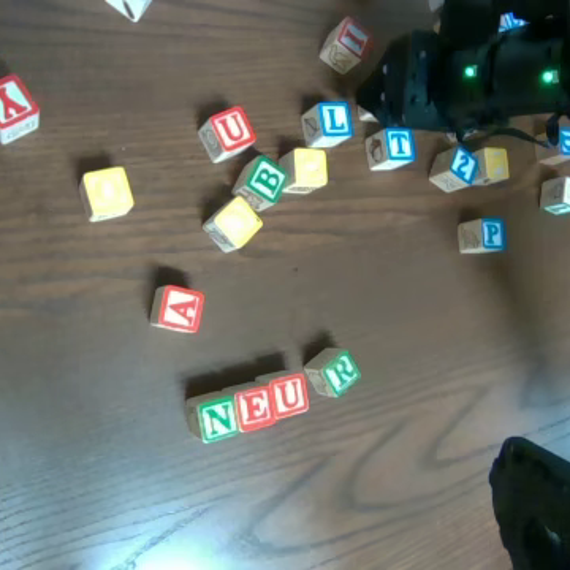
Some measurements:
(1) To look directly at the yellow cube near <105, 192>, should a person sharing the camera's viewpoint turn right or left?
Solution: left
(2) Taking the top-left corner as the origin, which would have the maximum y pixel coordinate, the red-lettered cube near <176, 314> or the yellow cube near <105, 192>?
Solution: the red-lettered cube
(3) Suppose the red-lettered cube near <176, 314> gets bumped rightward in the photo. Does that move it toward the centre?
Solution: yes
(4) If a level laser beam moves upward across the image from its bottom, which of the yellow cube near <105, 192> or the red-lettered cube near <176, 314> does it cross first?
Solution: the red-lettered cube
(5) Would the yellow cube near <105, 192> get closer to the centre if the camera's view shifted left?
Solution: yes
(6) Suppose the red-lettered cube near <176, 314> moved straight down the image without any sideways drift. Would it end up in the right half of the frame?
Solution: no
